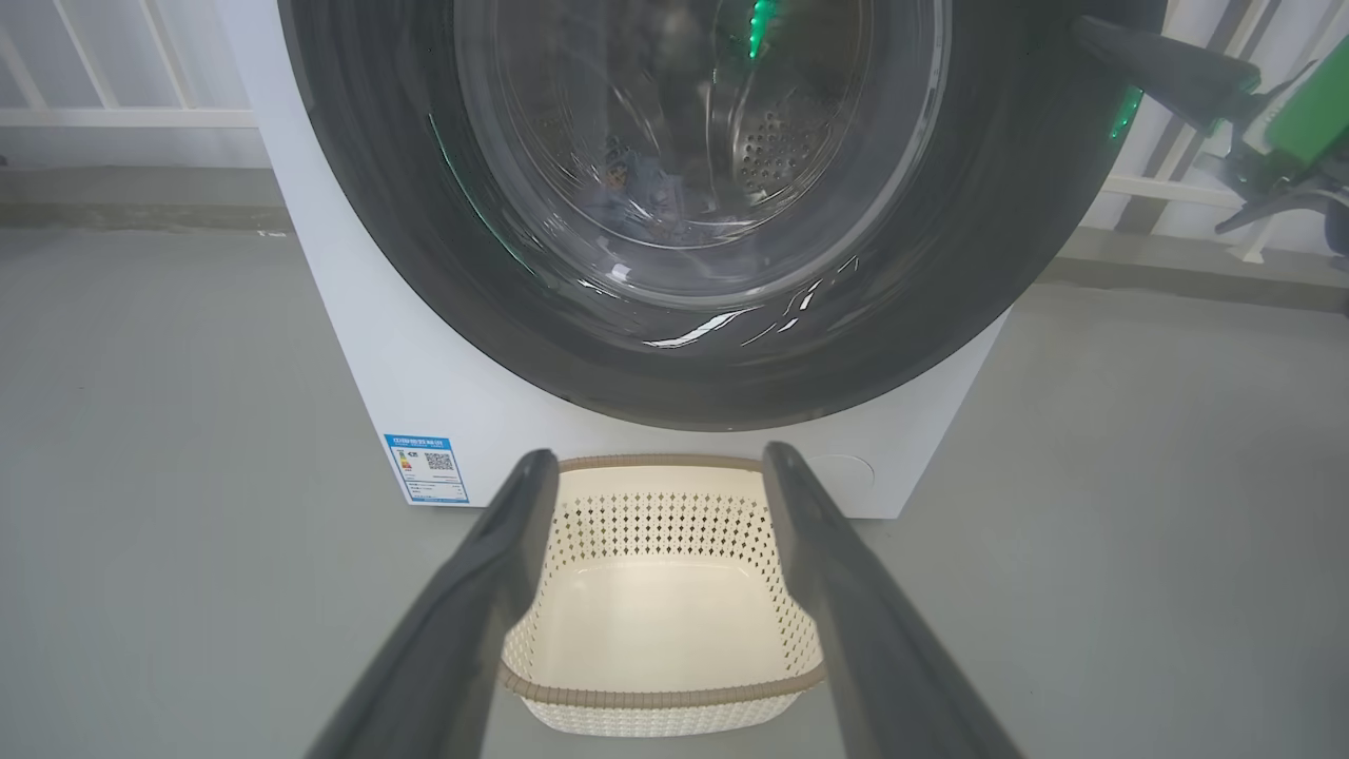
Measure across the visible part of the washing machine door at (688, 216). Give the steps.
Physical size ≈ 47.2 cm
Opposite edges: (358, 216), (1082, 216)
Size in the image = 1082 − 358 = 724 px
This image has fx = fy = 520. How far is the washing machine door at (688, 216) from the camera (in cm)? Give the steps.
Depth = focal length × physical size / size in the image = 520 × 47.2 / 724 = 33.9 cm
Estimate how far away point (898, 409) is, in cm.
48.5
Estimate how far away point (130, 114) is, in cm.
96.0
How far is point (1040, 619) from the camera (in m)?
0.522
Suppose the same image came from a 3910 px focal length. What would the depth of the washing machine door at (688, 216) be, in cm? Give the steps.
Depth = focal length × physical size / size in the image = 3910 × 47.2 / 724 = 254.9 cm
